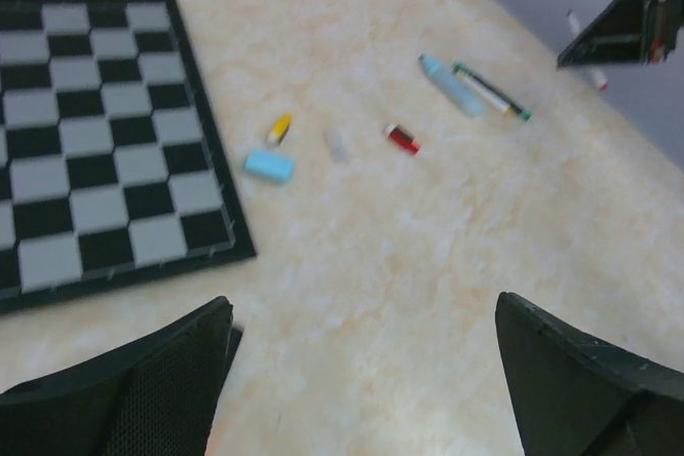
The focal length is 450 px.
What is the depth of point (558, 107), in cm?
57.4
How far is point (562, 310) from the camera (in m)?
0.427
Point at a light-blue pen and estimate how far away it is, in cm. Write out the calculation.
Pixel: (451, 86)
Opposite edges: (420, 57), (481, 113)
Apparent size = √((481 - 420)² + (113 - 57)²) = 83 px
Physical size ≈ 10.3 cm
Distance from the camera = focal length · physical size / apparent size = 450 · 10.3 / 83 = 55.8 cm
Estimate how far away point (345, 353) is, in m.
0.354
